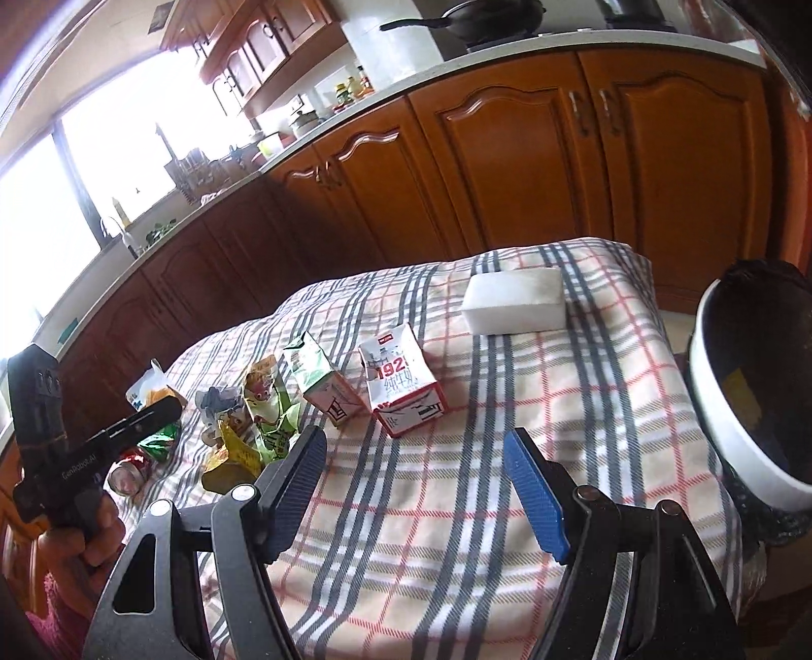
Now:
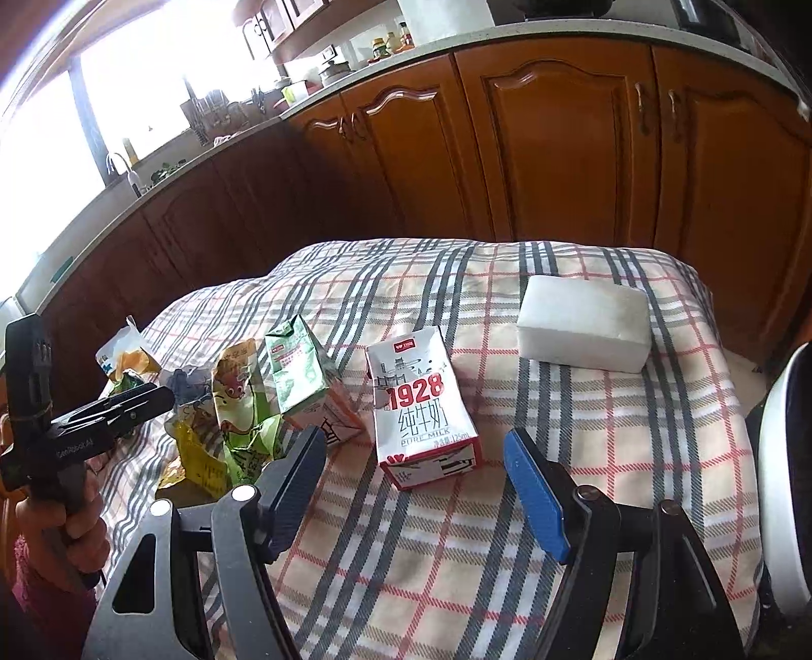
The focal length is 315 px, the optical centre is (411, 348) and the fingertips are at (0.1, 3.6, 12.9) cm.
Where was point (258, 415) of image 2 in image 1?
[282, 407]
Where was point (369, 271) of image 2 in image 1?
[357, 297]
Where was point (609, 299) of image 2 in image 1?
[531, 279]
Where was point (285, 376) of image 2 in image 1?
[302, 372]
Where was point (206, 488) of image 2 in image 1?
[245, 466]
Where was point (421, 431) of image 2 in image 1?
[399, 387]
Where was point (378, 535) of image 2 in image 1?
[380, 473]
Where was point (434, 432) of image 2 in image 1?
[408, 385]
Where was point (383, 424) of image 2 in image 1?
[374, 389]
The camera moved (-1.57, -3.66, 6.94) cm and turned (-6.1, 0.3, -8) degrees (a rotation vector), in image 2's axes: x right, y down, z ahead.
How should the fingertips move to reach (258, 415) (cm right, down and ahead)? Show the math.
Match in image 1: (282, 407)
Lens distortion: significant, but it mostly cancels in the depth
With the camera's turn undone = (282, 407) rotated by (6.1, -0.3, 8) degrees = (277, 355)
Disparity in y = 355 - 415 = -60 px
Pixels from centre = 355 - 348 = 7 px
Depth = (focal length * move down - pixels from centre * move ahead) / disparity = (315 * (-3.66) - 7 * 6.94) / (-60) = (-1152.9 - 48.58) / (-60) = -1201.48 / (-60) = 20.0 cm
Right of the camera: about -10.9 cm
Down from the camera: about 4.7 cm
From the fingertips = (right, down, depth) - fingertips = (-10.9, 4.7, 20.0) - (0.1, 3.6, 12.9) = (-11.0, 1.1, 7.1) cm
Between the fingers? no
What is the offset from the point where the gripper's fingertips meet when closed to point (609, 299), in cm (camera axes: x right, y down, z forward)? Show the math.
Match in image 1: (531, 279)
Lens distortion: too large to triangulate
Depth by eye: about 15.5 cm
Right of the camera: about 11.5 cm
Down from the camera: about -2.9 cm
From the fingertips = (right, down, depth) - fingertips = (11.5, -2.9, 15.5) - (0.1, 3.6, 12.9) = (11.4, -6.5, 2.6) cm
Between the fingers? no
